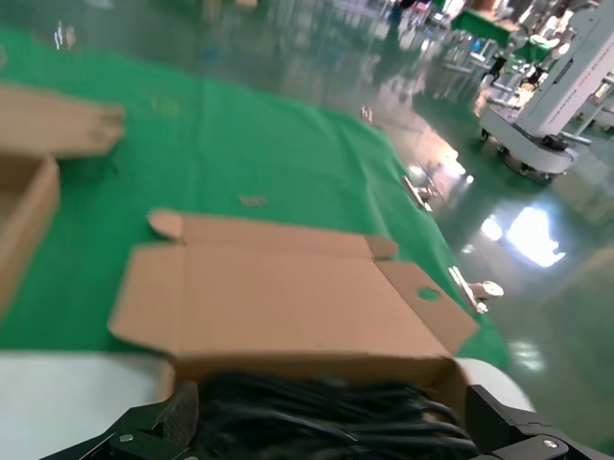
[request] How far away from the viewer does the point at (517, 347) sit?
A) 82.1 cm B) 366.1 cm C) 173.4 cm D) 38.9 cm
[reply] C
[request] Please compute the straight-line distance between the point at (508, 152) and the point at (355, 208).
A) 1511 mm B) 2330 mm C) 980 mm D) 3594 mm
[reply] D
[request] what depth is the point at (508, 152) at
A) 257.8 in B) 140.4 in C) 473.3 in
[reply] B
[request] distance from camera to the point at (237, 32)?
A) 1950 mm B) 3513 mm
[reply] B
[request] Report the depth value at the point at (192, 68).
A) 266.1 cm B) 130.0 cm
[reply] A
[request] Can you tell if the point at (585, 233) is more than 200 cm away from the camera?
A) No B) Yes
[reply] B
